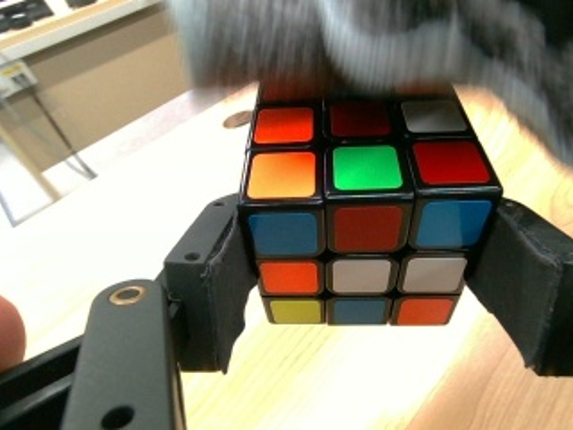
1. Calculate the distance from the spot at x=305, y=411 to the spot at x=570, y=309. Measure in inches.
6.6 in
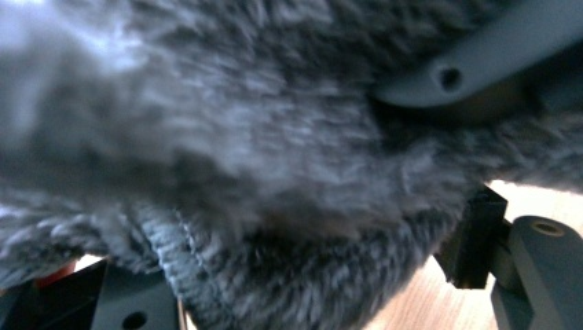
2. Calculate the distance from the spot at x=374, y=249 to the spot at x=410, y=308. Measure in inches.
4.9 in
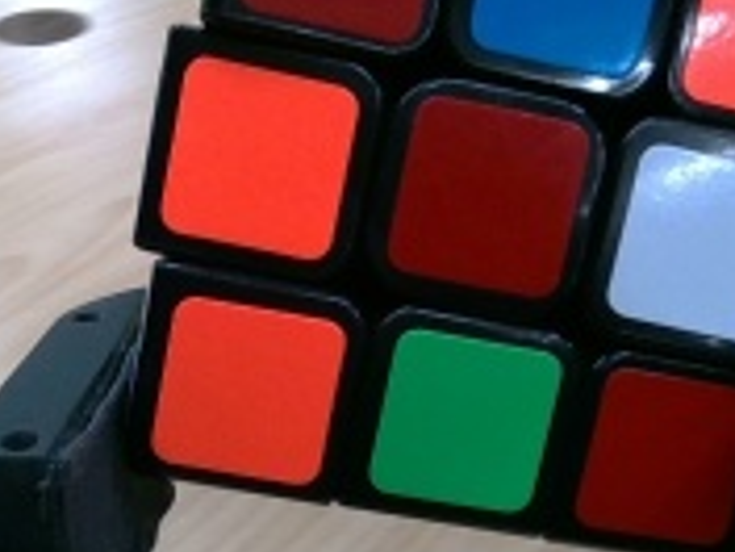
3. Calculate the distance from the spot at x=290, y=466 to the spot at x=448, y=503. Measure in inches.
0.6 in
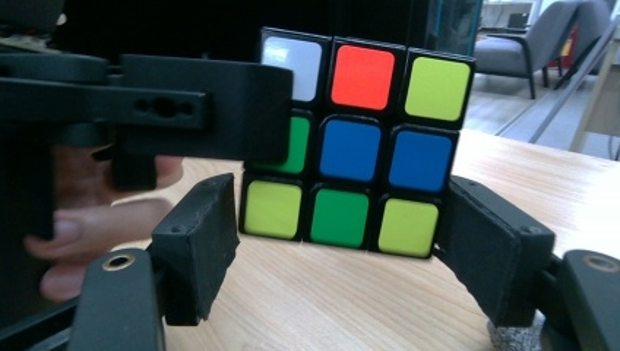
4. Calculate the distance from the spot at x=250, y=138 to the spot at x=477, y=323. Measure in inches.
8.8 in
